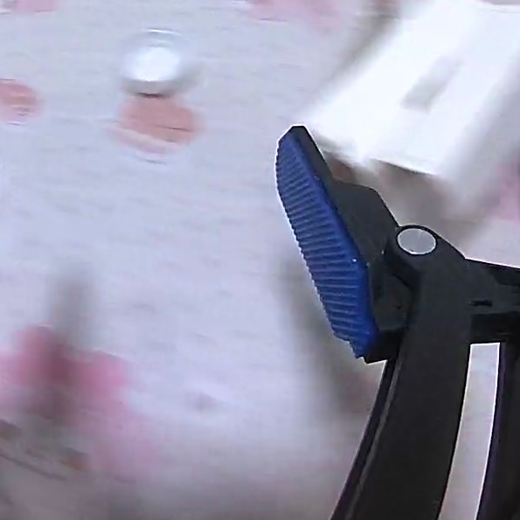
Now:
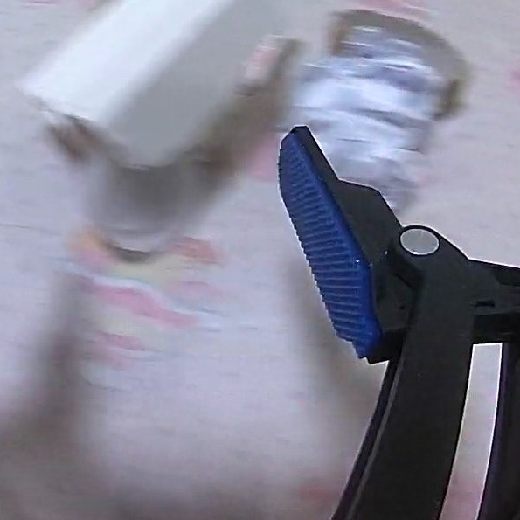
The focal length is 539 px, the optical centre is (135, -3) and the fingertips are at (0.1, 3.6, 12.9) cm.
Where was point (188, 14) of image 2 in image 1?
[496, 58]
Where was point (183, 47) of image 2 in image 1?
[506, 95]
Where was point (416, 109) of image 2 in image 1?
out of view
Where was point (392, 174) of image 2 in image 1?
out of view
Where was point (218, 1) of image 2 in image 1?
out of view
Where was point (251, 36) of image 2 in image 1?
out of view
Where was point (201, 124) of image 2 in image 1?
[498, 170]
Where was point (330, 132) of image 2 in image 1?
out of view
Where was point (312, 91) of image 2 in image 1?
out of view
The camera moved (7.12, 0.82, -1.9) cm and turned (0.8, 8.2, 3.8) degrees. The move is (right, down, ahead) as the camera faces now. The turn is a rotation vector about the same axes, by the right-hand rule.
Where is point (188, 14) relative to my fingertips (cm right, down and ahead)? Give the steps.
Same point in image 1: (496, 58)
Lens distortion: too large to triangulate
Estimated depth ≈ 15.6 cm
Right of the camera = (x - centre x) * depth / focal length = (188 - 135) * 15.6 / 539 = 1.5 cm
Down from the camera = (y - centre y) * depth / focal length = (14 - (-3)) * 15.6 / 539 = 0.5 cm
From the fingertips = (right, down, depth) - fingertips = (1.5, 0.5, 15.6) - (0.1, 3.6, 12.9) = (1.4, -3.1, 2.7) cm
Between the fingers? no
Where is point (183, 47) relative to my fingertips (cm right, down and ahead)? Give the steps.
Same point in image 1: (506, 95)
Lens distortion: too large to triangulate
Estimated depth ≈ 14.9 cm
Right of the camera = (x - centre x) * depth / focal length = (183 - 135) * 14.9 / 539 = 1.3 cm
Down from the camera = (y - centre y) * depth / focal length = (47 - (-3)) * 14.9 / 539 = 1.4 cm
From the fingertips = (right, down, depth) - fingertips = (1.3, 1.4, 14.9) - (0.1, 3.6, 12.9) = (1.2, -2.2, 2.0) cm
Between the fingers? no
